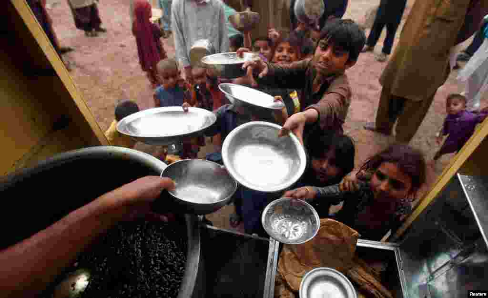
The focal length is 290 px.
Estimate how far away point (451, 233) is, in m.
0.58
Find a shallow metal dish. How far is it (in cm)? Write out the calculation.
Pixel: (166, 124)
Endpoints: (117, 129), (216, 120)
Span in the image = sqrt((216 - 117)^2 + (129 - 120)^2) = 99 px
Real span: about 30.0 cm
Distance = focal length * real span / span in the image = 290 * 30.0 / 99 = 87.9 cm
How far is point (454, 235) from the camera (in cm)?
57.8
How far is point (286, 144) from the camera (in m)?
0.74
